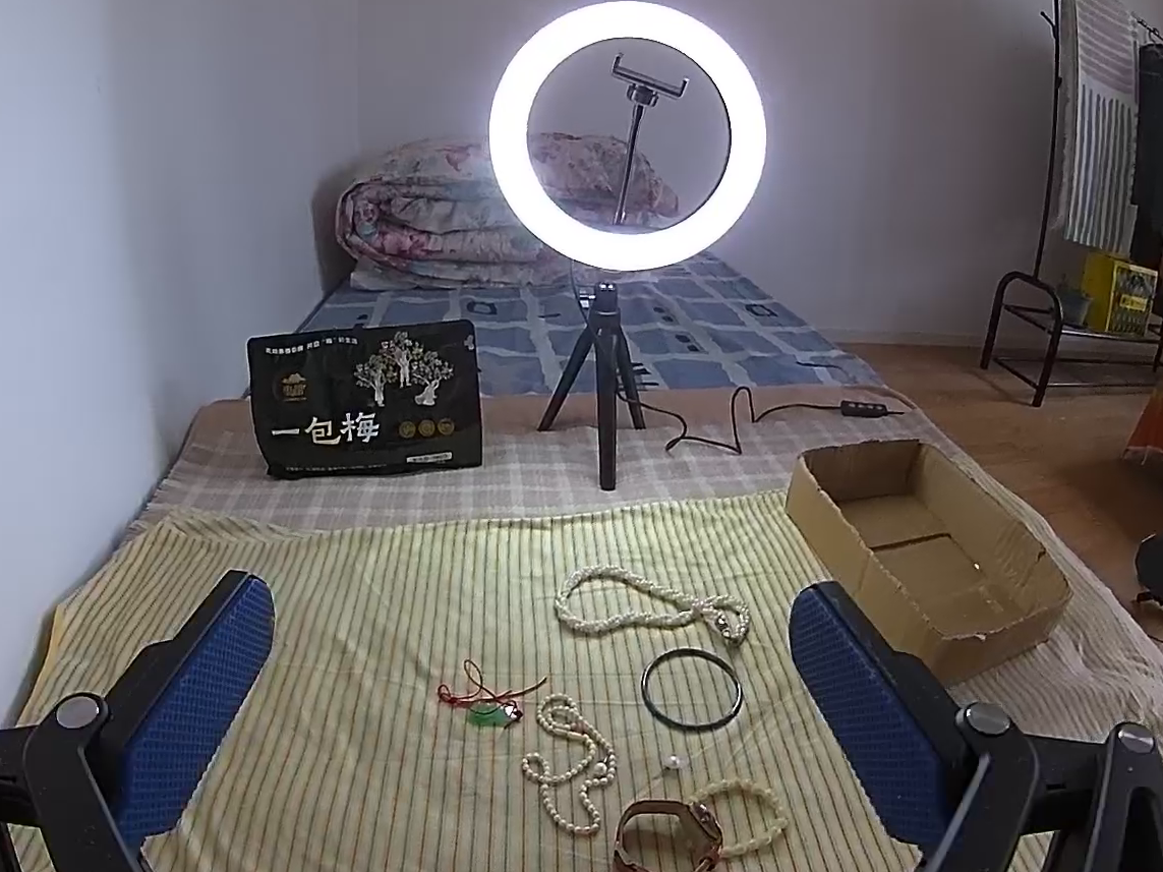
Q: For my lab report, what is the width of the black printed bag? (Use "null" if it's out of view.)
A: About 14.5 centimetres.
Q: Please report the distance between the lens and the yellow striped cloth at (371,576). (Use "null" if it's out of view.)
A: About 48.4 centimetres.
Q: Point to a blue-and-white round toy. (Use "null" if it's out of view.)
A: null
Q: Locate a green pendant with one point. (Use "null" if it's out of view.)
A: (488,711)
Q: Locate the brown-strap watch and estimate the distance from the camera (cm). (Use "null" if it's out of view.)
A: (666,848), 27.7 centimetres
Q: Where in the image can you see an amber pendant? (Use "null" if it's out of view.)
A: null
